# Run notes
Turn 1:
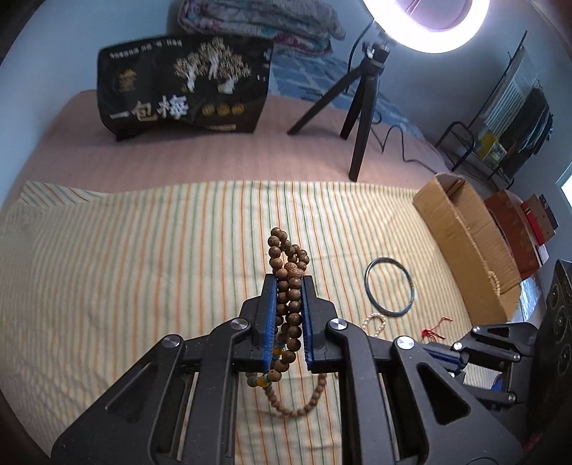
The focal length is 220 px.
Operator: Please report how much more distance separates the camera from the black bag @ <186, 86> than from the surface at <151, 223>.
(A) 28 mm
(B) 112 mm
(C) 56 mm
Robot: A
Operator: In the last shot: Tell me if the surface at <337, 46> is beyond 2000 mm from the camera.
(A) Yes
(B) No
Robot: B
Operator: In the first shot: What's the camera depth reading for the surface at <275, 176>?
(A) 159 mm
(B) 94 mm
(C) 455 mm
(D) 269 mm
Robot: D
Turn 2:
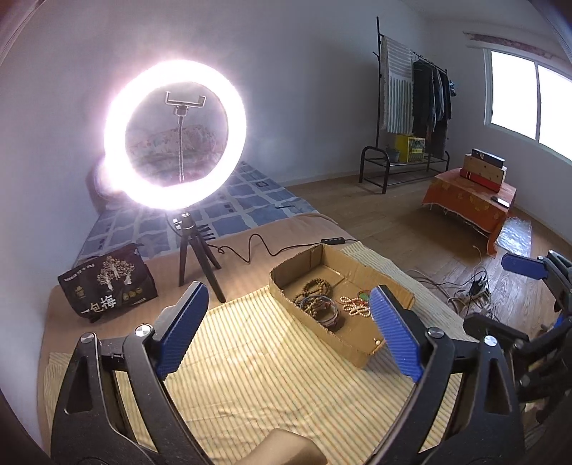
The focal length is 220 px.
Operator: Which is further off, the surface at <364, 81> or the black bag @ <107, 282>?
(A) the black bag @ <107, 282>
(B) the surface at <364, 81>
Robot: B
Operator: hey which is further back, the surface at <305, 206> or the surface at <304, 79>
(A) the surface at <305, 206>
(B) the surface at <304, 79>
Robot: B
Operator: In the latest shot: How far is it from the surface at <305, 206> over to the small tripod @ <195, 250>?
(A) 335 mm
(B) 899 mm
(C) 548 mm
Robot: C
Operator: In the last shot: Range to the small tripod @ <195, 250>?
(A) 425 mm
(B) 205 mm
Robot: A
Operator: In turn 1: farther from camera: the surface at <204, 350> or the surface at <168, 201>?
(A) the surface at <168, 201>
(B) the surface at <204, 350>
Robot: A
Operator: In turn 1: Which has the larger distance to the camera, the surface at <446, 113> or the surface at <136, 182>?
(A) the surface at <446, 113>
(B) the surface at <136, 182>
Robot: A
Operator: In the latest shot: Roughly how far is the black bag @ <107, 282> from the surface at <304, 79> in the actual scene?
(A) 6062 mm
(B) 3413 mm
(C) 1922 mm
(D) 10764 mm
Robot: C
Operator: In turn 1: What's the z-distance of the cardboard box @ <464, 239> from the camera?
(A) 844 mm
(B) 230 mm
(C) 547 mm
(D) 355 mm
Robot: B
